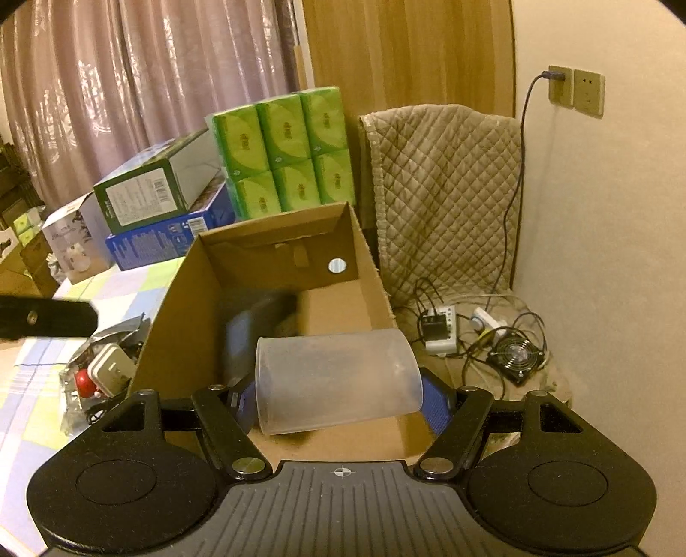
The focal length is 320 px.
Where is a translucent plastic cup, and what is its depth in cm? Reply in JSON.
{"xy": [336, 379], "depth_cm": 12.0}
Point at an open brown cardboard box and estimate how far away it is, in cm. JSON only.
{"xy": [274, 274], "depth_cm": 45.6}
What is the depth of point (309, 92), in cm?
50.8
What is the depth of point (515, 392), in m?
0.63
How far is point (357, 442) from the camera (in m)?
0.29
